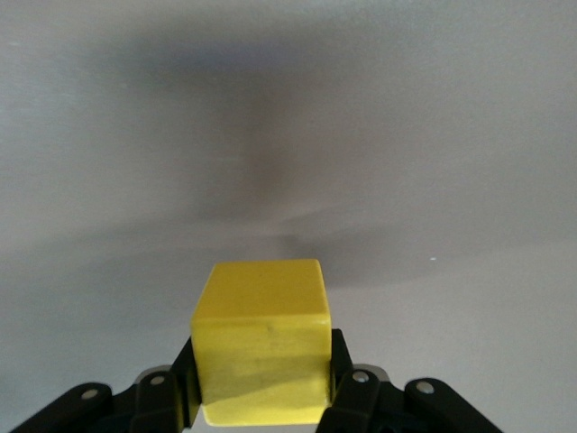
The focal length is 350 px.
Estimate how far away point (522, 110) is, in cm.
15.8
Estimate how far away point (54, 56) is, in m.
0.151
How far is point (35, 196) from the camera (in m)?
0.185
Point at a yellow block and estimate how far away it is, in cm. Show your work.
Location: (261, 320)
Edges: (193, 345), (330, 340)
Size in pixels = √((330 − 193)² + (345 − 340)²) = 137 px
Real size ≈ 5.0 cm
Depth = focal length × real size ÷ size in pixels = 350 × 5.0 ÷ 137 = 12.8 cm
